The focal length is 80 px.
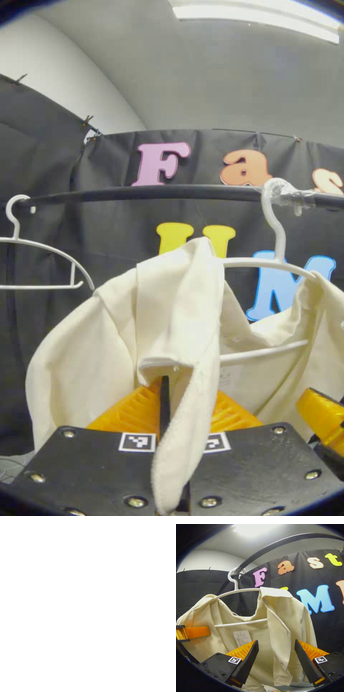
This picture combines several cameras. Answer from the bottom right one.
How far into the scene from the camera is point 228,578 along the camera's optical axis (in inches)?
7.62

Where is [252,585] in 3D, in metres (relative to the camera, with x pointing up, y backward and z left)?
(0.389, -1.076, 0.119)

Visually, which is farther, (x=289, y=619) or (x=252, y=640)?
(x=252, y=640)

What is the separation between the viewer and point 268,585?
35.85 inches

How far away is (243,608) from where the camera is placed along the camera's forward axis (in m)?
1.16

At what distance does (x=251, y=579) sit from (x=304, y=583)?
785 millimetres

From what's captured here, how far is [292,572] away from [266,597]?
789mm

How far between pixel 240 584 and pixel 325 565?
1.29 m

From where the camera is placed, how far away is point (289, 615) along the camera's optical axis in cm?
18.3

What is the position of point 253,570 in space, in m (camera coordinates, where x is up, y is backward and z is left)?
(0.681, -1.078, 0.144)

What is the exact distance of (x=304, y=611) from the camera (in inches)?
7.58

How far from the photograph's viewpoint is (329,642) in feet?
1.47

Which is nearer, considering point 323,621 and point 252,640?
point 252,640

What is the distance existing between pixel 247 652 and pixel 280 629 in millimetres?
82

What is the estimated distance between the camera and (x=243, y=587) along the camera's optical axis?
117.5 centimetres

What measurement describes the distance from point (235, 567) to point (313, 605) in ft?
2.34

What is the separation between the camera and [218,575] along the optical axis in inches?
36.98

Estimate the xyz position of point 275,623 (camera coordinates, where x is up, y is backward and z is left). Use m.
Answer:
(-0.036, -0.149, -0.032)

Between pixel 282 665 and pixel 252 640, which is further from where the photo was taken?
pixel 252 640

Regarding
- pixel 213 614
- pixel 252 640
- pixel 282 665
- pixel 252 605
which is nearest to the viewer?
pixel 282 665

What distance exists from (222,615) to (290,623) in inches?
7.64

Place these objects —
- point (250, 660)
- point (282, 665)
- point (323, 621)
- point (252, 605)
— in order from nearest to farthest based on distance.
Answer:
1. point (250, 660)
2. point (282, 665)
3. point (323, 621)
4. point (252, 605)

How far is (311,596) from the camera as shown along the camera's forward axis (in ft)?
1.96
